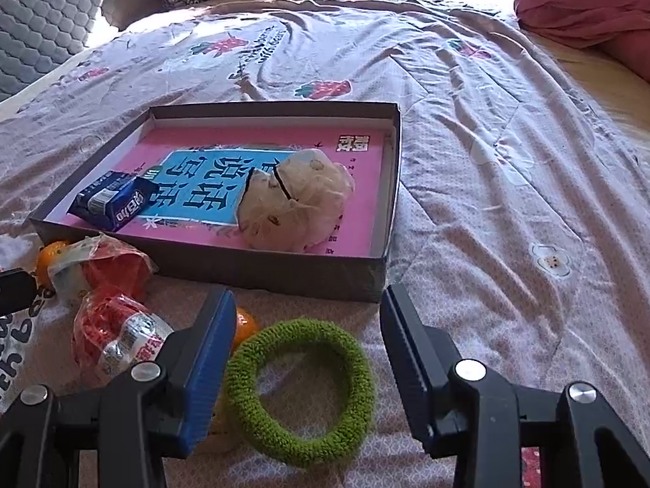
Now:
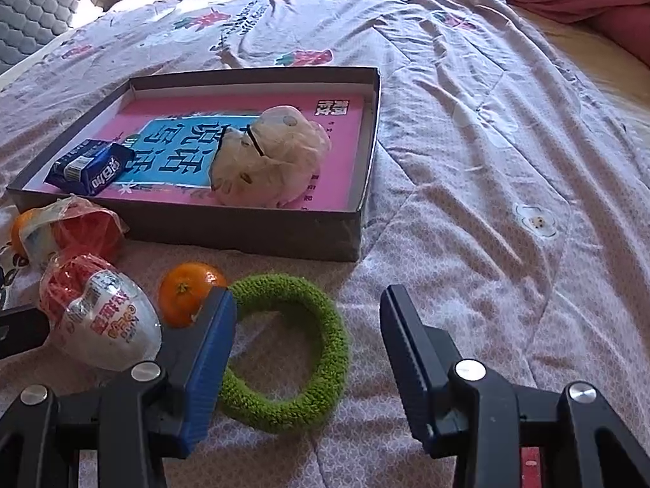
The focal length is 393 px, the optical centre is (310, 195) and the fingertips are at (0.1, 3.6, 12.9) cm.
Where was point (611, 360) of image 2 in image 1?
[618, 394]
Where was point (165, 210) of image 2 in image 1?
[192, 250]
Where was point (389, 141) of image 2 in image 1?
[409, 179]
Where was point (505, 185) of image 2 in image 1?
[521, 225]
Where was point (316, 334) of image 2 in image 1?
[344, 375]
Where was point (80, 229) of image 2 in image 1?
[111, 270]
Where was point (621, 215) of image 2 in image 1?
[632, 252]
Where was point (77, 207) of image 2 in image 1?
[107, 247]
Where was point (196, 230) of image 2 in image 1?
[224, 270]
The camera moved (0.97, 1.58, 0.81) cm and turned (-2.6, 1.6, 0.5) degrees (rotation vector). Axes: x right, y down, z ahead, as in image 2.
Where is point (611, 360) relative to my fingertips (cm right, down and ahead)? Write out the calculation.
Match in image 1: (618, 394)
Lens distortion: too large to triangulate
Estimated depth: about 15.0 cm
Right of the camera: about 16.1 cm
Down from the camera: about 8.8 cm
From the fingertips = (right, down, depth) - fingertips = (16.1, 8.8, 15.0) - (0.1, 3.6, 12.9) = (16.0, 5.2, 2.1) cm
Between the fingers? no
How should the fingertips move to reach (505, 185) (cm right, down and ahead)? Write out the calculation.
Match in image 1: (521, 225)
Lens distortion: too large to triangulate
Estimated depth: about 25.8 cm
Right of the camera: about 14.0 cm
Down from the camera: about -0.7 cm
From the fingertips = (right, down, depth) - fingertips = (14.0, -0.7, 25.8) - (0.1, 3.6, 12.9) = (13.9, -4.3, 12.9) cm
Between the fingers? no
